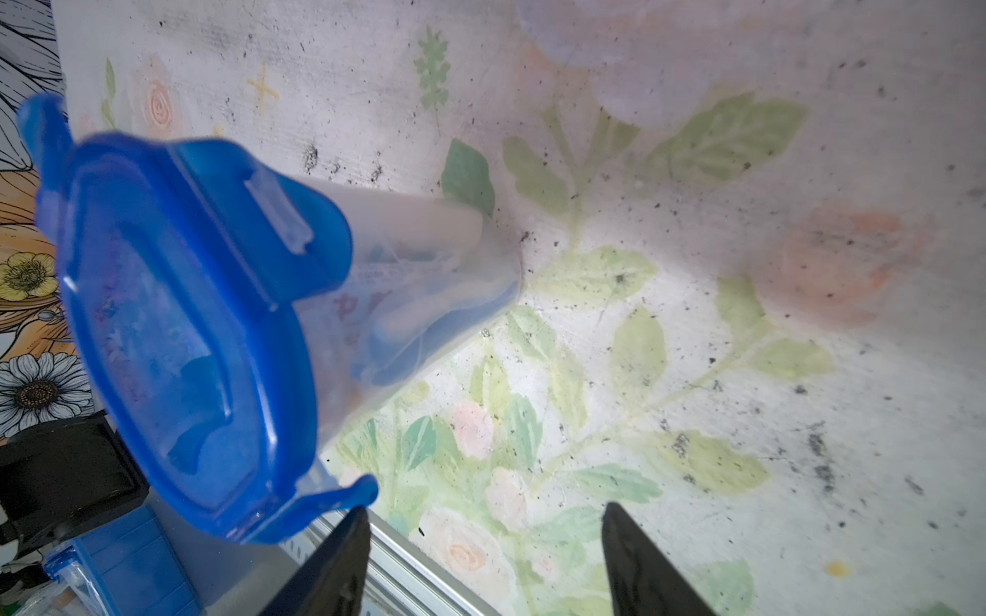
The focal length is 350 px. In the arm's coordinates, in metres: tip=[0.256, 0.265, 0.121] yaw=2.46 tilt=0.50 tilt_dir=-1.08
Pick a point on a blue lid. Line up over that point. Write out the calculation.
Blue lid: at (179, 229)
Going straight down, the gripper lands at: (577, 366)
Gap right in the image ≈ -0.054 m
Gap up in the image ≈ 0.072 m
Image right, in the arm's axes = (cos(yaw), sin(yaw)) = (cos(2.46), sin(2.46)) = (-0.777, 0.630)
Image up, in the arm's axes = (-sin(yaw), cos(yaw)) = (-0.630, -0.777)
Move = gap right · image right + gap up · image up = -0.054 · (-0.777, 0.630) + 0.072 · (-0.630, -0.777) = (-0.003, -0.090) m
Goal = tip + move = (0.256, 0.265) + (-0.003, -0.090) = (0.253, 0.175) m
Length of the move = √((-0.003)² + (-0.090)²) = 0.090 m
Already lined up (within 0.02 m)? 0.090 ≥ 0.02, so no
